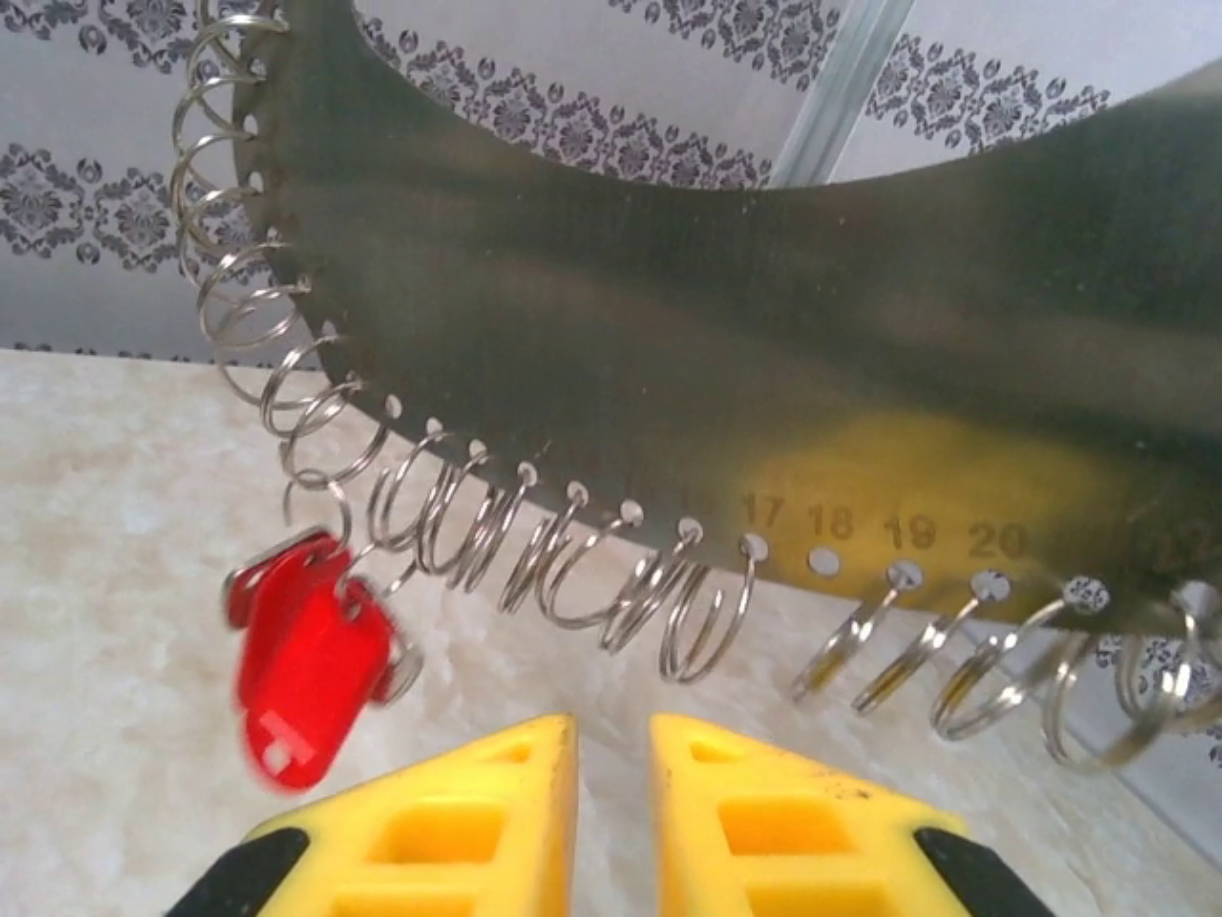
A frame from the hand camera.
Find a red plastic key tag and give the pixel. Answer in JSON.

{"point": [306, 650]}

